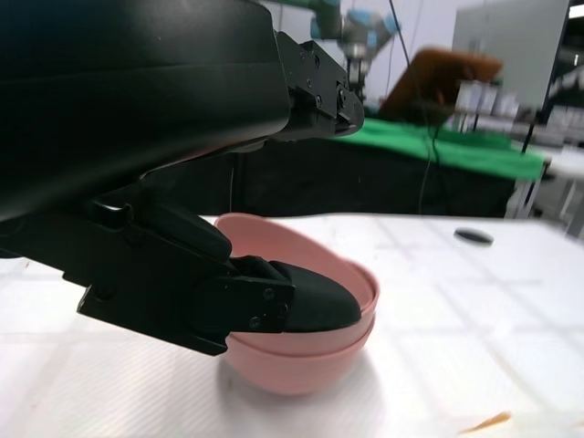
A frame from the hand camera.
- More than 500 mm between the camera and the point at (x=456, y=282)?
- No.
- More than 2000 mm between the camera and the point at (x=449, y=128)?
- No.
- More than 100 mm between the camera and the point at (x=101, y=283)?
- No.
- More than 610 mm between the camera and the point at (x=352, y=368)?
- No.
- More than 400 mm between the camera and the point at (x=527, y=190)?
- Yes.
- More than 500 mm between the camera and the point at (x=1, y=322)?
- No.
